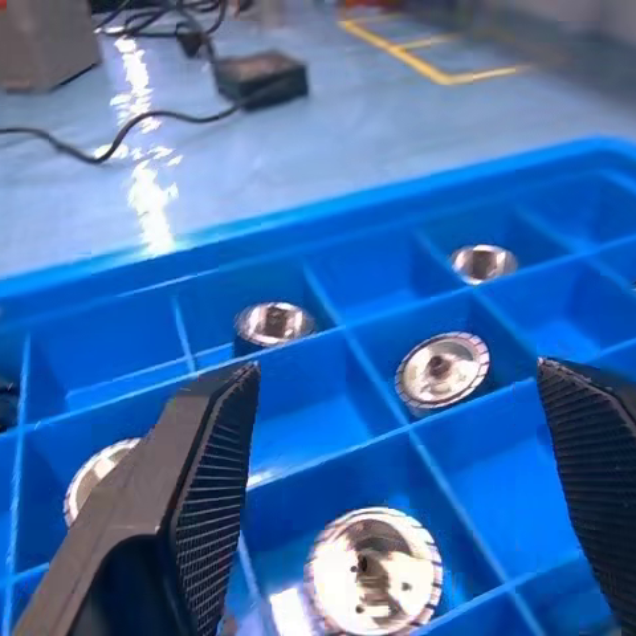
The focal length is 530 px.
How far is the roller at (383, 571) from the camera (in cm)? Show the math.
Physical span ≈ 3.9 cm
Opposite edges: (304, 571), (441, 571)
Span in the image = 441 - 304 = 137 px
Distance = focal length · physical span / span in the image = 530 · 3.9 / 137 = 15.1 cm
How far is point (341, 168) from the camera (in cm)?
38.7
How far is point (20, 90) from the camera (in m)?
0.580
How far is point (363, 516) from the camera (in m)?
0.157
